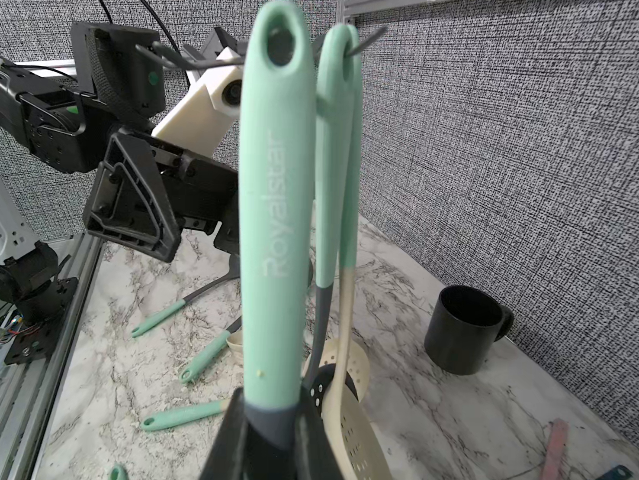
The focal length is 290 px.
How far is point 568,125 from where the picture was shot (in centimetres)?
45.8

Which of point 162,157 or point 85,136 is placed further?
point 85,136

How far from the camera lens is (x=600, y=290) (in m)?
0.461

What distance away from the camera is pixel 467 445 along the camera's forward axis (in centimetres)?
40.5

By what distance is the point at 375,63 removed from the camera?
769mm

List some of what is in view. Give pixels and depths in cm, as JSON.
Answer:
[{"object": "skimmer", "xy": [275, 212], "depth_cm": 5.6}]

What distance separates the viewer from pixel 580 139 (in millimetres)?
450

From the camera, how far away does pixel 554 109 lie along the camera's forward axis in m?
0.468

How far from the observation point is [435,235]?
2.305 ft

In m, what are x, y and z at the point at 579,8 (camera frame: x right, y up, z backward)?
(0.316, 0.269, -0.423)

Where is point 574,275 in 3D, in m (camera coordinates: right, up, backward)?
(0.357, -0.048, -0.485)

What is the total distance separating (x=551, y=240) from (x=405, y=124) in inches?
14.54

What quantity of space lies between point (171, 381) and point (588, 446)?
0.559m

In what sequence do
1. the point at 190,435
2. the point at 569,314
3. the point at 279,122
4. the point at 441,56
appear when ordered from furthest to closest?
the point at 441,56, the point at 569,314, the point at 190,435, the point at 279,122

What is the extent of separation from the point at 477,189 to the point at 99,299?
77.9 cm

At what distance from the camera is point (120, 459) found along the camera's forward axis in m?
0.331

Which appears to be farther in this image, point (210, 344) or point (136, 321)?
point (136, 321)

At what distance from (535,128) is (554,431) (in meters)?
0.388
